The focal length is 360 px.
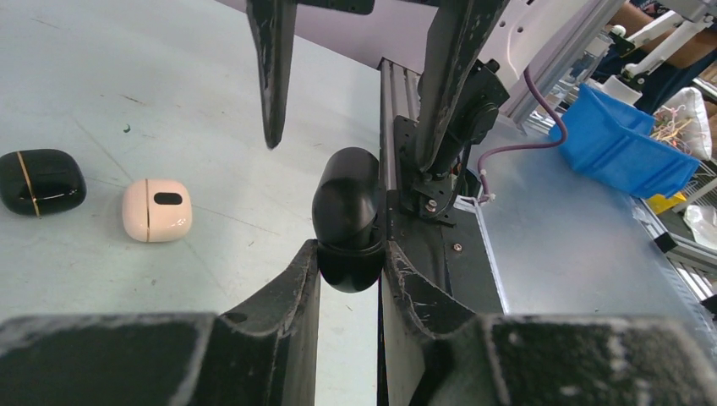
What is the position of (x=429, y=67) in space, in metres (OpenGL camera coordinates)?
(0.031, 0.062, -0.166)

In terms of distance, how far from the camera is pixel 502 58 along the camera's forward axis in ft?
1.145

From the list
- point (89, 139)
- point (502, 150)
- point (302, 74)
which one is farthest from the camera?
point (502, 150)

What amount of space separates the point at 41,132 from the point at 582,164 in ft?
2.533

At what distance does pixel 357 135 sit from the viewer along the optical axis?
474mm

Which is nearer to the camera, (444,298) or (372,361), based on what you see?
(444,298)

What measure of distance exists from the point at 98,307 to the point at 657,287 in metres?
0.653

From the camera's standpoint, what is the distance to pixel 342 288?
12.4 cm

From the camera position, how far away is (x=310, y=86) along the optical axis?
0.515m

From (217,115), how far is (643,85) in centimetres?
127.3

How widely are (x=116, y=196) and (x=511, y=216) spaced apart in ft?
1.446

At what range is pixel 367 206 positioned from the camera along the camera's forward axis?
125mm

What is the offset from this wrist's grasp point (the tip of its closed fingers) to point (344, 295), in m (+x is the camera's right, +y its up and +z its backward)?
(-0.011, -0.058, -0.149)

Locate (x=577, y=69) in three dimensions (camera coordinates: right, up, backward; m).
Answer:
(0.444, 0.274, -0.737)

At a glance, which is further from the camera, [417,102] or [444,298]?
[417,102]

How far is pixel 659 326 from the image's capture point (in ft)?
0.111

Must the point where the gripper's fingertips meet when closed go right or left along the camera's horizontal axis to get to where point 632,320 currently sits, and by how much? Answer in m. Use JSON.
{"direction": "right", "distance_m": 0.028}

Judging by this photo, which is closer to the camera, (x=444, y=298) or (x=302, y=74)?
(x=444, y=298)

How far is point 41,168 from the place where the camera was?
0.792ft

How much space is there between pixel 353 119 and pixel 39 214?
0.351m

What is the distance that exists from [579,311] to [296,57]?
0.510 m

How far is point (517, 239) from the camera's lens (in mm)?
452

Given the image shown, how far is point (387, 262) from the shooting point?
0.116 m

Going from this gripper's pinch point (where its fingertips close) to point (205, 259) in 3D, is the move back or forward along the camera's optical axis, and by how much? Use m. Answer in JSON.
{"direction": "forward", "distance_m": 0.122}

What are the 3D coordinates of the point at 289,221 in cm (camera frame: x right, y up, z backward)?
(-6.5, -1.6, -32.9)

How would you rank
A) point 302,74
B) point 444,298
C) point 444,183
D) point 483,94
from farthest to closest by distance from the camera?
point 302,74 → point 444,183 → point 483,94 → point 444,298

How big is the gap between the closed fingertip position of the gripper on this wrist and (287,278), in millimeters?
52
